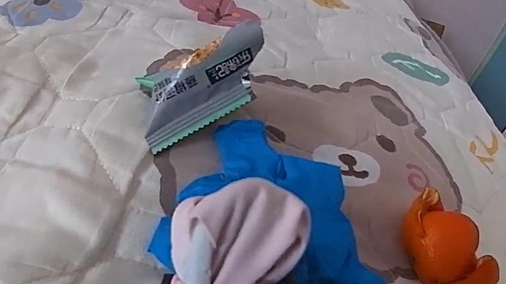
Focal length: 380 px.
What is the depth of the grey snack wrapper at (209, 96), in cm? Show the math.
True size ≈ 3.6 cm
Endpoints: (188, 57), (222, 118)
Apparent size = √((222 - 188)² + (118 - 57)²) = 70 px
Distance from the camera = focal length × true size / apparent size = 380 × 3.6 / 70 = 19.5 cm
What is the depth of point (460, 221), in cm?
17.5
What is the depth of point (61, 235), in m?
0.15
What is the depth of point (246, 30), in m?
0.17
